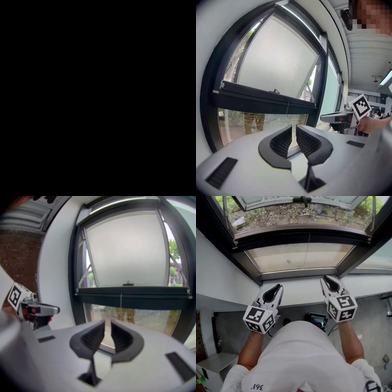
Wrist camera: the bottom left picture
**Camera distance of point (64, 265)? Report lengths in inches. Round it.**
18 in, roughly.

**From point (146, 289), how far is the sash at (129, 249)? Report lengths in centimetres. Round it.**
~43 cm

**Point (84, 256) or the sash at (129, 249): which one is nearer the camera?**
It's the sash at (129, 249).

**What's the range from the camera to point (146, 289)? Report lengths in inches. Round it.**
9 in from the camera.

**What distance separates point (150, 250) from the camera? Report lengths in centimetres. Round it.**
Point (150, 250) sits about 30 cm away.

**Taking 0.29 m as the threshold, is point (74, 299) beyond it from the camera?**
yes

